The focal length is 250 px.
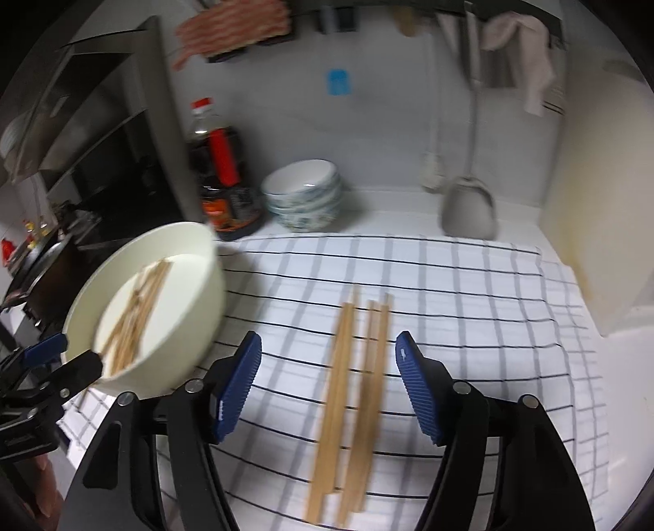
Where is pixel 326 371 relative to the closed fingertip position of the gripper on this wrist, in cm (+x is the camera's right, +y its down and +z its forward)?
(-0.3, 5.6, 10.9)

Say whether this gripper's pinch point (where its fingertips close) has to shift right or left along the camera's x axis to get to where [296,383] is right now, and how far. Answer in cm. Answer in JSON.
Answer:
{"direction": "left", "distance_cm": 3.3}

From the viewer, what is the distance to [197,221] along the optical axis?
0.494m

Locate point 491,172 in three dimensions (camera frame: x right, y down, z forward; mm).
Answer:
(287, -187, 347)

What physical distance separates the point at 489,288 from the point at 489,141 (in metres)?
0.250

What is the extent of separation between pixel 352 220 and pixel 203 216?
0.340 meters

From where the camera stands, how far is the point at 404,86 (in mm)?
289

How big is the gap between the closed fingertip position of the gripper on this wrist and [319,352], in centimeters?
13.3

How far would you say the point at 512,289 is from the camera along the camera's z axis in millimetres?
270

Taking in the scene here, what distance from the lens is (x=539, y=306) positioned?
0.243 meters

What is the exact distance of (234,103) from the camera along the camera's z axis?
352 millimetres

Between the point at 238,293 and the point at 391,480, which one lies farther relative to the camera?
the point at 238,293

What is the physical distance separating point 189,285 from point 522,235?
1.858 ft

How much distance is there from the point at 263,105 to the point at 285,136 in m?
0.074

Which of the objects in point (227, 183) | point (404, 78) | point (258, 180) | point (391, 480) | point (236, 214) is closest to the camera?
point (391, 480)

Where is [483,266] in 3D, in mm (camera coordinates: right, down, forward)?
(210, -16, 296)

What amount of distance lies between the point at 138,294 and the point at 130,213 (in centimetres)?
30.5

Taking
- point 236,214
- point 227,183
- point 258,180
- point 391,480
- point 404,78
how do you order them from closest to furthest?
point 391,480
point 404,78
point 227,183
point 236,214
point 258,180

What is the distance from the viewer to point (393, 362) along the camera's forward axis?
0.235 meters

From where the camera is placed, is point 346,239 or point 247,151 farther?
point 247,151

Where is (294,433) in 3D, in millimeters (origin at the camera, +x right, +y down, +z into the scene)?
(-31, 140, 195)

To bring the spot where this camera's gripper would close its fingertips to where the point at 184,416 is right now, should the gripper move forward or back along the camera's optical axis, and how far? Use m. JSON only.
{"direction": "back", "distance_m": 0.071}

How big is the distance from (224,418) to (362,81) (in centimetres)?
42.7

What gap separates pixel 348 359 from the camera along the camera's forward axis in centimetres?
24.4

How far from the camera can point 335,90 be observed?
269 mm

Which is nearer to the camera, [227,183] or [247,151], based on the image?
[227,183]

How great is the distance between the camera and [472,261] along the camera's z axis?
0.303m
